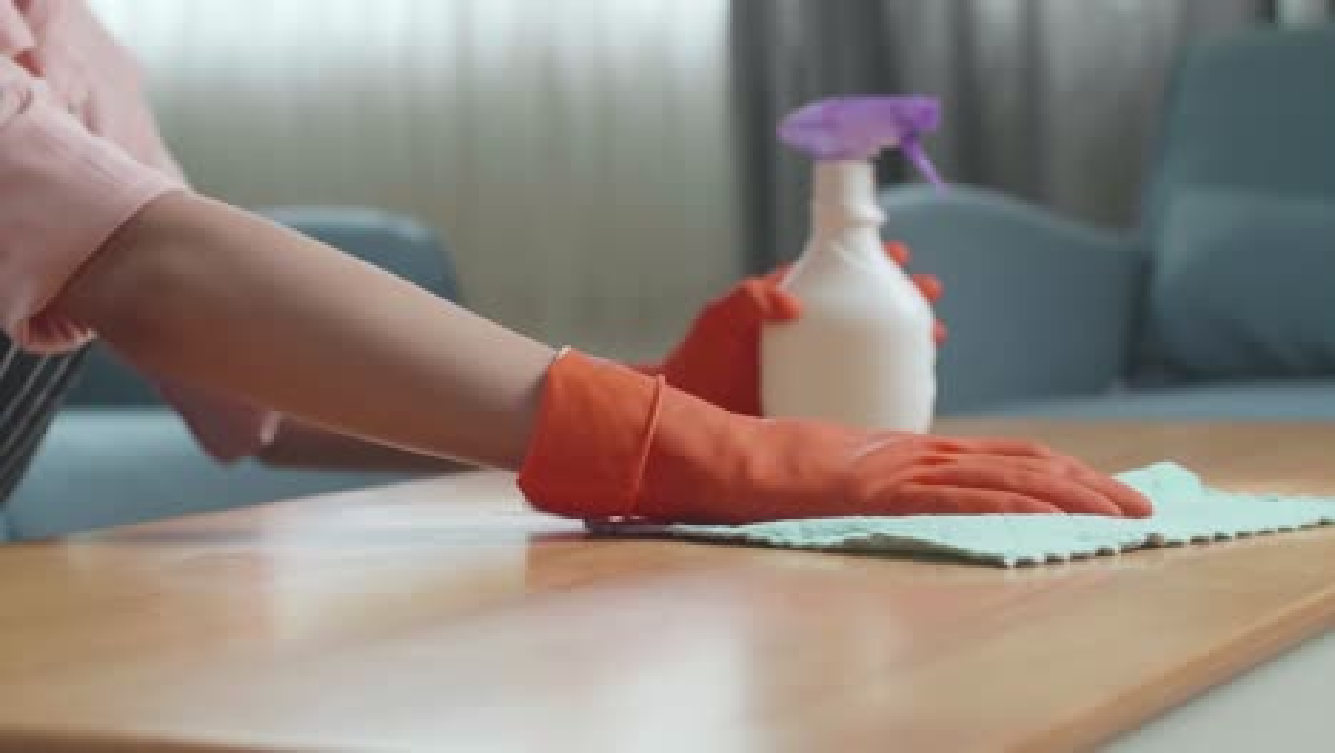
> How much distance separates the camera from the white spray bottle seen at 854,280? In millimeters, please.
About 2578 millimeters
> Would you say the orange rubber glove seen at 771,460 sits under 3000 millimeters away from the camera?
Yes
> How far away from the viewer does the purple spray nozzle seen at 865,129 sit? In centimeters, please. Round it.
About 254 centimeters
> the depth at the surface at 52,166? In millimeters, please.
About 2136 millimeters
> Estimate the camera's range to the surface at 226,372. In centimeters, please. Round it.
About 214 centimeters
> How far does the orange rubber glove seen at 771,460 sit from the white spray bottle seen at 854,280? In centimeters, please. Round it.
About 45 centimeters
